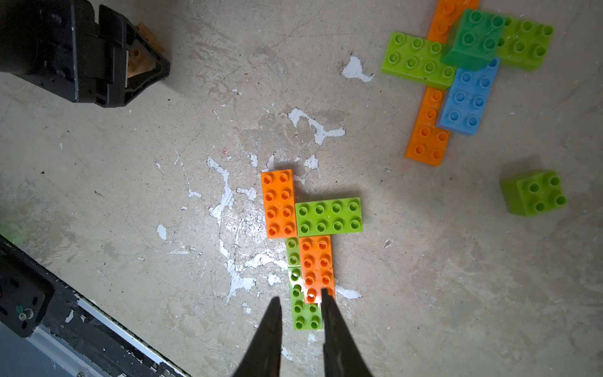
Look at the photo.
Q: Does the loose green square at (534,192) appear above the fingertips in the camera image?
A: yep
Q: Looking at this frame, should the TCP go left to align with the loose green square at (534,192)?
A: nope
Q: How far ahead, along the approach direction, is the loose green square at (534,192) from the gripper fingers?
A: 9.9 centimetres
